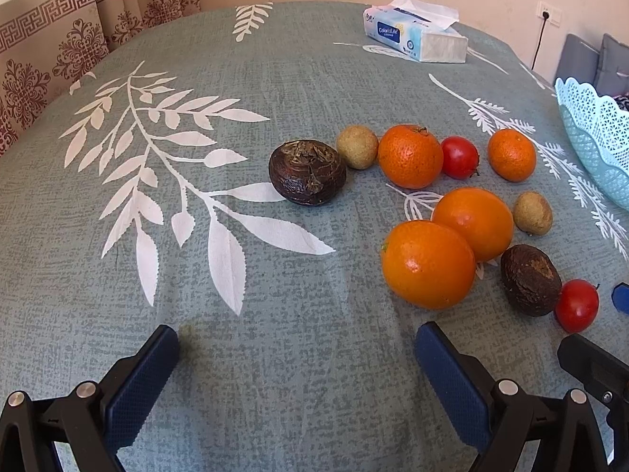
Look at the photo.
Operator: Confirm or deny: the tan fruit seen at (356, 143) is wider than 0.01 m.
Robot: Yes.
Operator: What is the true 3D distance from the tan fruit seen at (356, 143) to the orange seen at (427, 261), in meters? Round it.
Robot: 0.09
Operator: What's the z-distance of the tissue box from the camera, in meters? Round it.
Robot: 0.28
